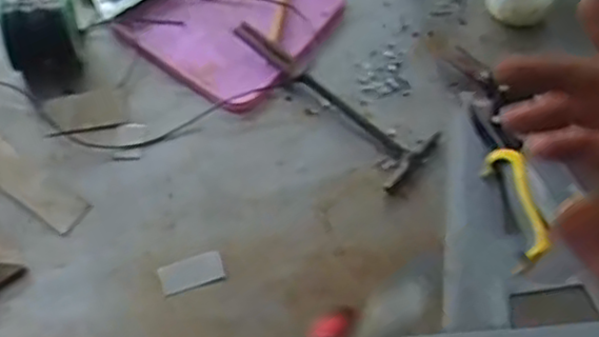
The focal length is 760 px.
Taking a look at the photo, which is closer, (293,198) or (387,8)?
(293,198)

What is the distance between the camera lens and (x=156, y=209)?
677 millimetres

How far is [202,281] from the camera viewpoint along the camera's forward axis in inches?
25.39

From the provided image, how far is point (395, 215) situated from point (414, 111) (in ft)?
0.362

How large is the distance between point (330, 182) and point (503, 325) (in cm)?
19.6

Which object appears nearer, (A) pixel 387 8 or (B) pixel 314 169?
(B) pixel 314 169

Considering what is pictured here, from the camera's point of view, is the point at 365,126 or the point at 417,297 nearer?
the point at 417,297

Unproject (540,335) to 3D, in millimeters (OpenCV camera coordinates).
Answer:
(204, 142, 643)

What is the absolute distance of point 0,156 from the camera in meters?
0.694

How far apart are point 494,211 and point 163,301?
0.999ft

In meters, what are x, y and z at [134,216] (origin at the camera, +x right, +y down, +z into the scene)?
(-0.148, 0.043, 0.670)

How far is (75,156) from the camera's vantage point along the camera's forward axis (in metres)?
0.699

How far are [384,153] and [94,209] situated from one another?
0.272 metres

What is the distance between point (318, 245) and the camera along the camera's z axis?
673mm

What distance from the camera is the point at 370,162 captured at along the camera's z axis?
707mm

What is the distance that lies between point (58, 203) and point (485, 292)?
38.7 centimetres

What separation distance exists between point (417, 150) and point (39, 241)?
13.92 inches

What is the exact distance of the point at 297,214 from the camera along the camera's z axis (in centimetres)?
68.4

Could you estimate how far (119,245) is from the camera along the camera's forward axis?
65.8 centimetres

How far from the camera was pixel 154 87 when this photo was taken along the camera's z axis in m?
0.741

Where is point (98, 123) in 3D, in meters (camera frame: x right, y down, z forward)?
(-0.190, -0.042, 0.712)
